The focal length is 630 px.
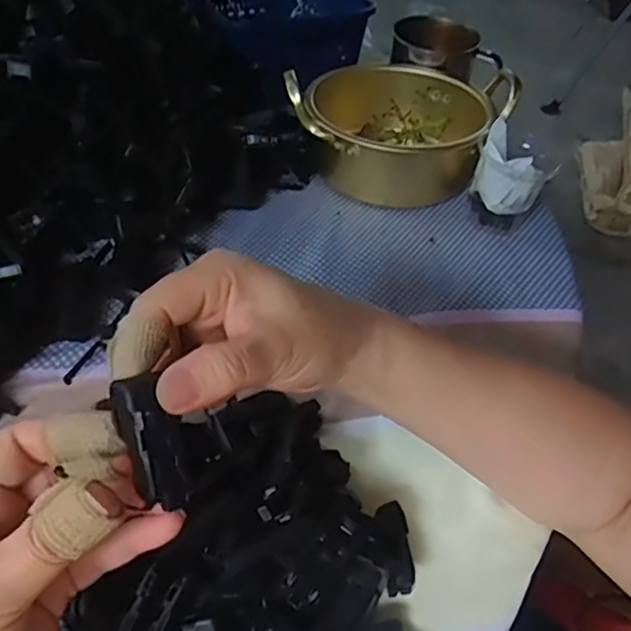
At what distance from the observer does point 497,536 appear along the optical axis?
1.219 feet

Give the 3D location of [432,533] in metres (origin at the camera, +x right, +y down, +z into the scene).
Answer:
(0.068, 0.127, 0.366)

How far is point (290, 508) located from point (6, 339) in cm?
26.0

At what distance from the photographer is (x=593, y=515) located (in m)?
0.343

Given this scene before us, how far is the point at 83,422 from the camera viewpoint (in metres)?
0.222

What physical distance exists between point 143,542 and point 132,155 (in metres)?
0.345

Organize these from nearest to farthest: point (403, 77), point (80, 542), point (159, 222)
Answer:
point (80, 542)
point (159, 222)
point (403, 77)

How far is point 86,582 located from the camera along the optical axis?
0.780 ft

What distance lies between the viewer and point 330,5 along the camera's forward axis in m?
0.812

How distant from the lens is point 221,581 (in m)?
0.282

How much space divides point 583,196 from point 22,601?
2201mm

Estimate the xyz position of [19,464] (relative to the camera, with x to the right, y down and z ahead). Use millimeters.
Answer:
(-106, 53, 226)

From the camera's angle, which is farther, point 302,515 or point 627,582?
point 627,582

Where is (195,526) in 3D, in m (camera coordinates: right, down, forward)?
(-0.055, 0.096, 0.286)

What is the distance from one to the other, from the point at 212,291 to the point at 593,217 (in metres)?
2.028

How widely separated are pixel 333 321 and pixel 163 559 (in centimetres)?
13.3

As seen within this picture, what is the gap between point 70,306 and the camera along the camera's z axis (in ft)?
1.511

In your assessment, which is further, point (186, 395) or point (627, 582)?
point (627, 582)

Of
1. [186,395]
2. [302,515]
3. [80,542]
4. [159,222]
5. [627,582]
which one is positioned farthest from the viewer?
[159,222]

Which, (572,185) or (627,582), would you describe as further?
(572,185)

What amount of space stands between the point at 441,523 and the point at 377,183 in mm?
315

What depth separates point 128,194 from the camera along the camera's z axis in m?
0.497

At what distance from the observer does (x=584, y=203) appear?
6.989 feet
